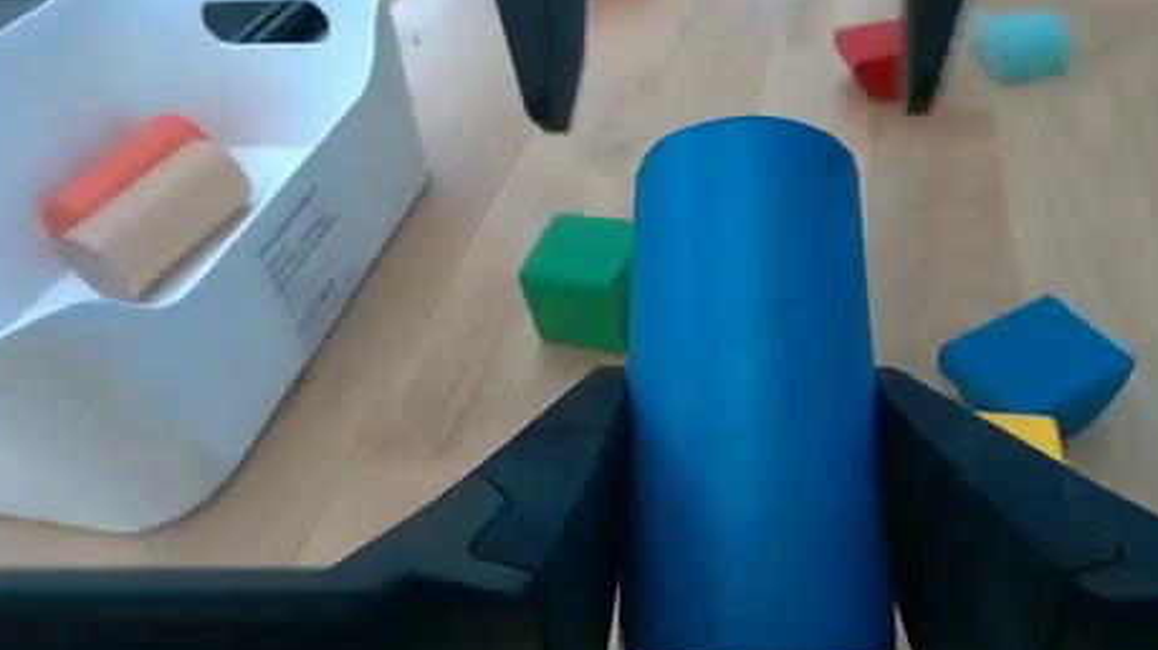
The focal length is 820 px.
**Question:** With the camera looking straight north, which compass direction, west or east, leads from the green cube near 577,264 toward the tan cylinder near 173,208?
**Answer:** West

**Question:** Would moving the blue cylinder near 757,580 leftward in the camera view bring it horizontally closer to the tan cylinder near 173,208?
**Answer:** Yes

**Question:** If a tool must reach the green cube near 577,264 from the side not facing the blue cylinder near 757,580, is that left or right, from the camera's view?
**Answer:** Left

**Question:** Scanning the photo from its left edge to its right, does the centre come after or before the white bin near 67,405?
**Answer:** After

